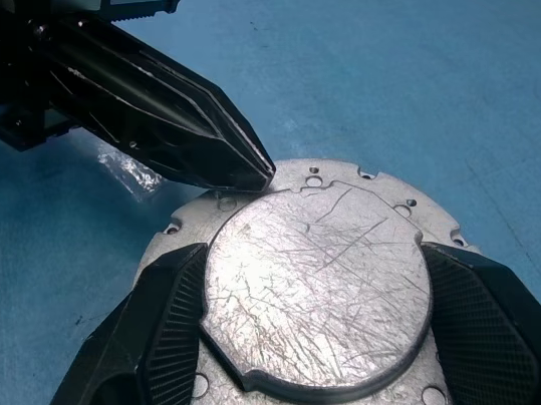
Give me the depth of the lid seen at (316,297).

Approximately 9.1 cm.

depth from camera for the point at (232,345)

Close to 8.4 cm.

How far apart, point to point, are the lid seen at (316,297) and the point at (423,214)?

I'd say 4.4 cm.

Between the point at (285,175) and the point at (117,329), what's closest to the camera?

The point at (117,329) is in front.

